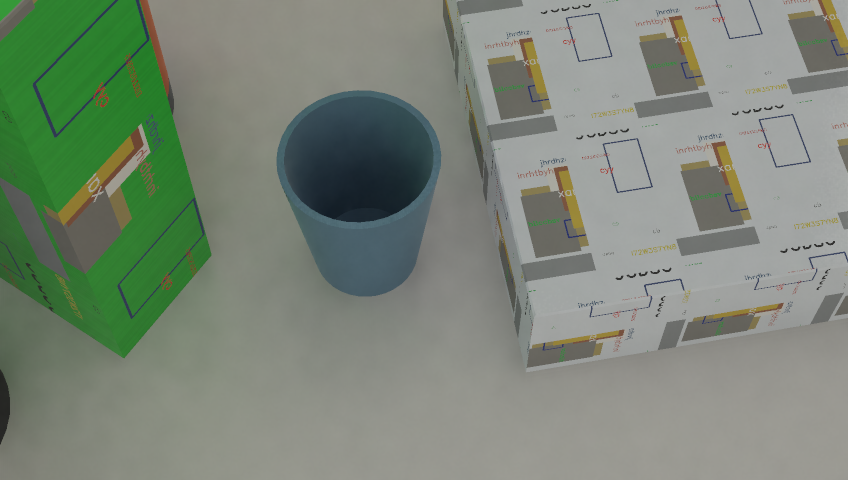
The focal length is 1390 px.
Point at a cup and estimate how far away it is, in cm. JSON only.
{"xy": [361, 181], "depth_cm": 61.1}
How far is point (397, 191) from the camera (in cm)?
60.9
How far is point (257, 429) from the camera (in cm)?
57.8
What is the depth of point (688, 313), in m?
0.567
